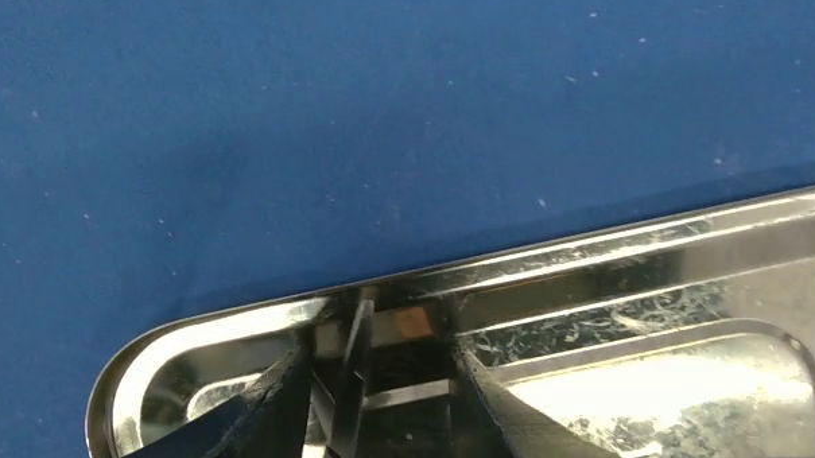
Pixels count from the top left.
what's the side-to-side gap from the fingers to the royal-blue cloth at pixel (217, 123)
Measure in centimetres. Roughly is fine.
left: 4
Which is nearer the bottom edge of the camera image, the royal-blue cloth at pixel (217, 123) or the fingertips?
the fingertips
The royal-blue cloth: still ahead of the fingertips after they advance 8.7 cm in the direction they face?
no
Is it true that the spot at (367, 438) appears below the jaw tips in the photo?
yes
